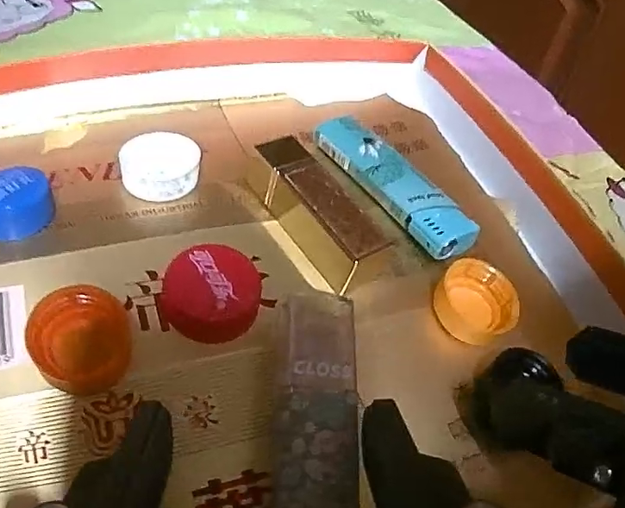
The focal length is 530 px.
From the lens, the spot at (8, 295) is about 14.6 centimeters away.
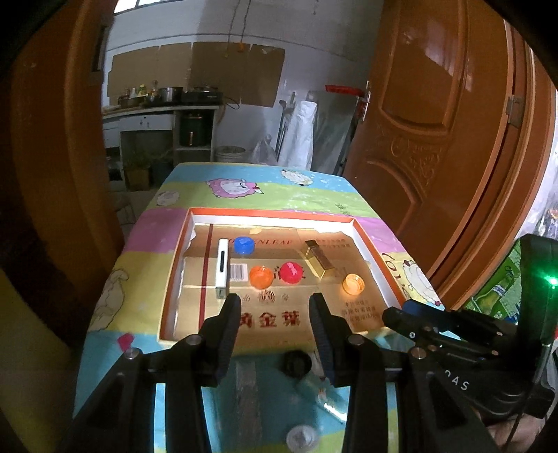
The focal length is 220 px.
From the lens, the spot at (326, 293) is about 27.4 centimeters away.
